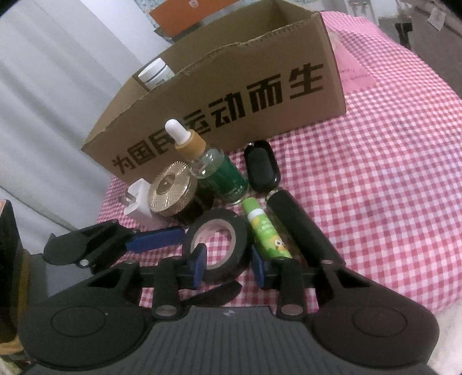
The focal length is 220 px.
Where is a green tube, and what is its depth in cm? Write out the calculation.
Pixel: (267, 231)
Edges: (256, 235), (273, 225)
Size in the image = √((273 - 256)² + (235 - 225)²) = 20 px
Actual size ≈ 1.5 cm
Distance = focal length · actual size / size in the image = 220 · 1.5 / 20 = 16.5 cm
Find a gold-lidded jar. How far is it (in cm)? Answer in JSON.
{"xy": [173, 191], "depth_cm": 19.7}
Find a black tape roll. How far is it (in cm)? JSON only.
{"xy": [216, 245], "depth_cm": 19.3}
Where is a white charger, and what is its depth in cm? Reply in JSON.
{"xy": [136, 203], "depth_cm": 21.5}
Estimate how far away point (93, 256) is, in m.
0.137
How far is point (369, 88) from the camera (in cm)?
19.0
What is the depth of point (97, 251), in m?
0.143
